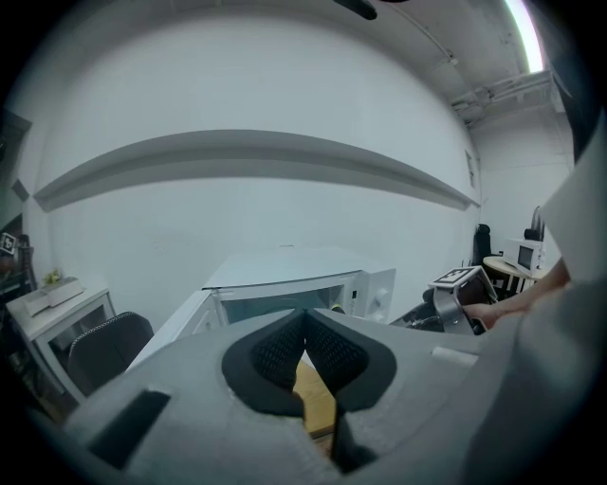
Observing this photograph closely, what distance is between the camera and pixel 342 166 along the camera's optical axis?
76.4 centimetres

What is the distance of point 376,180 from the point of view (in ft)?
2.77

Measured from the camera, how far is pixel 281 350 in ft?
0.25

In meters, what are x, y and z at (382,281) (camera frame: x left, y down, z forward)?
(-0.193, 0.103, 0.320)

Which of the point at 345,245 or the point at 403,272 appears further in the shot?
the point at 403,272

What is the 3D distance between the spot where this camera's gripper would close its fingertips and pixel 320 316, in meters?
0.02

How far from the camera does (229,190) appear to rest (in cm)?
61.2

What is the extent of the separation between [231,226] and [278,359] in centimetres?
65.9

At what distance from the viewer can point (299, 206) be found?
0.72 meters

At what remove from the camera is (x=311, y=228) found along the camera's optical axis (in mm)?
750

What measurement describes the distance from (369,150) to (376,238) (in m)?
0.54

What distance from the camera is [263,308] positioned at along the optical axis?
0.50m

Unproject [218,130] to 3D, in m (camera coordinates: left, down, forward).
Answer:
(0.333, -0.431, 0.429)

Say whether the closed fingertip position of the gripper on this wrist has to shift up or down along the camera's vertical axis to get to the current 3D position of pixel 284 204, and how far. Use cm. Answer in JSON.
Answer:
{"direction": "up", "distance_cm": 23.2}

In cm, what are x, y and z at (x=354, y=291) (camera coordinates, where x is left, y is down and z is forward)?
(-12.7, 13.0, 34.0)

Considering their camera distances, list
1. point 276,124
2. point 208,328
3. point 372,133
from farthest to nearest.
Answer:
point 372,133 → point 276,124 → point 208,328

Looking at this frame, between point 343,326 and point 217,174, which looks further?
point 217,174

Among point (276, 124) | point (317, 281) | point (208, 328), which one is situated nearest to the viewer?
point (208, 328)

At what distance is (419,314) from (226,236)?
717mm

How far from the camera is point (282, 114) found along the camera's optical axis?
0.48 meters

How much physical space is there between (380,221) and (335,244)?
37.8cm

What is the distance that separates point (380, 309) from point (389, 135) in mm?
918

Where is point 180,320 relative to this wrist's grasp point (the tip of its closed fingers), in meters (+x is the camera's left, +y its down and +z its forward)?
(0.173, 0.055, 0.032)

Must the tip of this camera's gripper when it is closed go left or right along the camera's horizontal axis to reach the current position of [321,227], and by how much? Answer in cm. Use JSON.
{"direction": "right", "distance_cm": 8.9}

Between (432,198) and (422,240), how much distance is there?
0.45m

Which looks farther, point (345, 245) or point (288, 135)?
point (345, 245)

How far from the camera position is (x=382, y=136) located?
0.65 m
